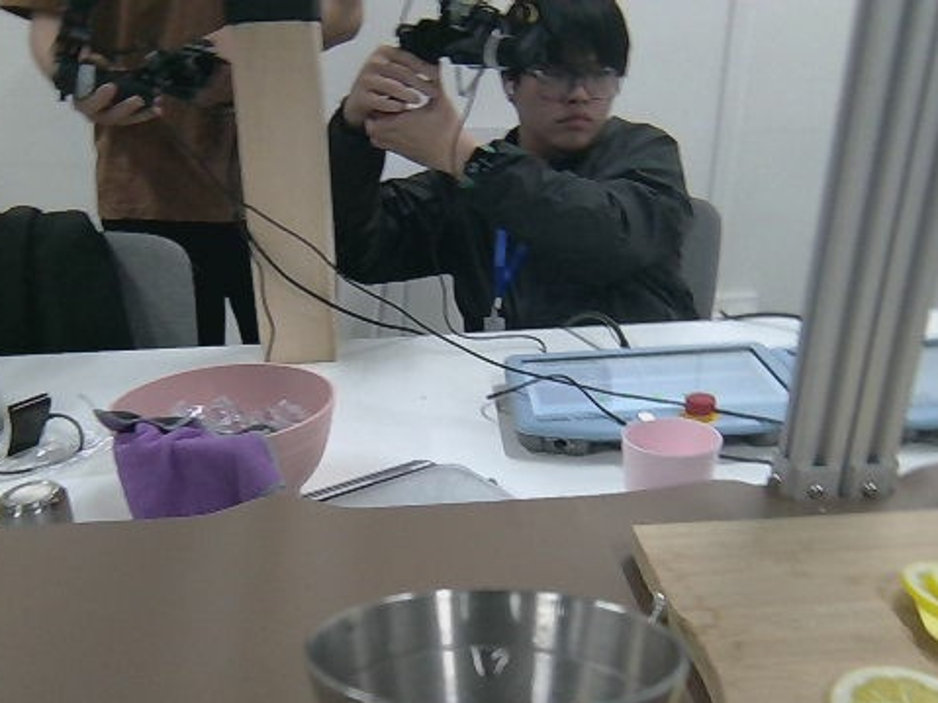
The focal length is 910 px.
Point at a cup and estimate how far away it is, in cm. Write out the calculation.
Pixel: (666, 451)
Edges: (624, 456), (721, 446)
Size in the image = sqrt((721 - 624)^2 + (456 - 446)^2) = 98 px
Real size: about 7.7 cm
Distance = focal length * real size / size in the image = 910 * 7.7 / 98 = 71.5 cm
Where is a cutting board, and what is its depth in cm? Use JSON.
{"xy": [784, 606], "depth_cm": 44.3}
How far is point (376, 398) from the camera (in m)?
1.058
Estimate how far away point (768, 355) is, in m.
1.026
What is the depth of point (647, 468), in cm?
70.8
